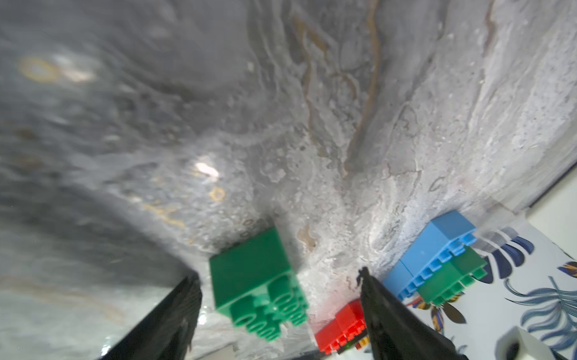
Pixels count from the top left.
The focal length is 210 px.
[INFO] the spot at (458, 170) camera depth (inches): 5.2
[INFO] farther from lens, the spot at (465, 185) or the spot at (150, 236): spot at (465, 185)
[INFO] further back: the spot at (355, 251) or the spot at (447, 262): spot at (447, 262)
[INFO] farther one between the spot at (438, 85) and the spot at (462, 296): spot at (462, 296)
[INFO] the spot at (458, 170) → the spot at (465, 185) length (inches): 1.2
[INFO] distance from the spot at (355, 251) to the spot at (447, 262) (inches): 4.5
[INFO] distance from the spot at (438, 85) to the spot at (150, 236) (inches): 4.4
